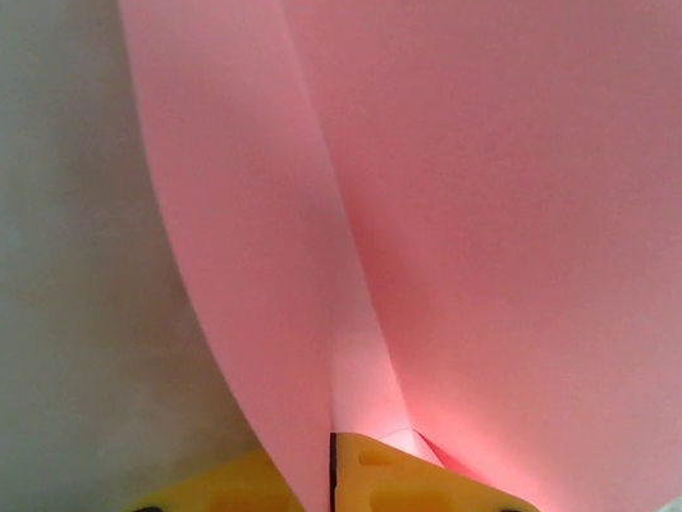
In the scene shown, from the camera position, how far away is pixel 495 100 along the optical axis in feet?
0.255

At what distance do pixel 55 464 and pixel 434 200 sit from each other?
0.068 metres

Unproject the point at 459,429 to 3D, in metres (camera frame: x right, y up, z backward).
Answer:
(0.026, -0.037, -0.108)

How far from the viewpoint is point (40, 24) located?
0.049 metres

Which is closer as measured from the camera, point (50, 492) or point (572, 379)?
point (50, 492)

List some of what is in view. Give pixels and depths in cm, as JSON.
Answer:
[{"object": "plane", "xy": [502, 218], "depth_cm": 8.5}]

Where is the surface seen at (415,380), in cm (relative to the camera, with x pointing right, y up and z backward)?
(1.5, -2.5, -10.2)

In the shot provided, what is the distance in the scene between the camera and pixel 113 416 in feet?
0.225

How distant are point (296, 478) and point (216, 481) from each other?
11mm

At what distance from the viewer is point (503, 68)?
7.6cm

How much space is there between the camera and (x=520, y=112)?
0.260ft

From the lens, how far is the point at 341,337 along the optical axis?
3.52 inches

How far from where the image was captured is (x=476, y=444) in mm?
110

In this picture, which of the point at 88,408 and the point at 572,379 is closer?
the point at 88,408

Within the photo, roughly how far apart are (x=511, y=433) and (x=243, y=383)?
0.211 feet

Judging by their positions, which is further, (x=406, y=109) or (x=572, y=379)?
(x=572, y=379)

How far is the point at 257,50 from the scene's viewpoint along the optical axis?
0.212ft
